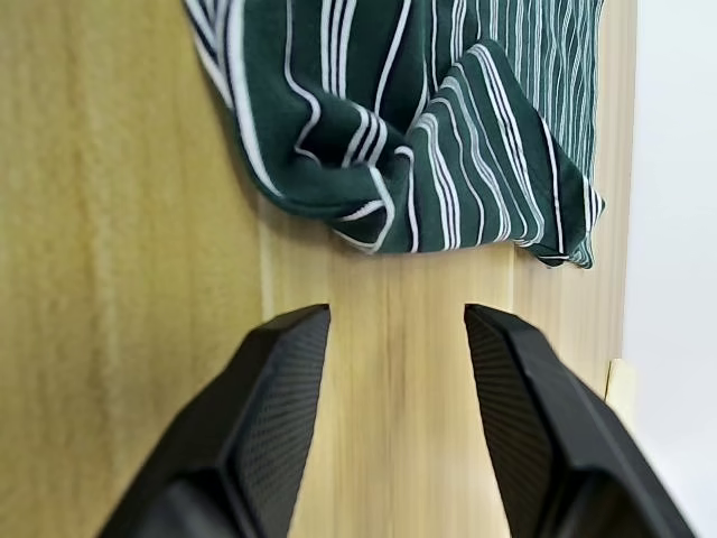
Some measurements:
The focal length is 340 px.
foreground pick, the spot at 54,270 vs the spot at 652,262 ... the spot at 54,270
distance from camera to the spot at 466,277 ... 198 mm
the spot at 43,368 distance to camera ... 73 mm
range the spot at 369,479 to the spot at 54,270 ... 136 mm
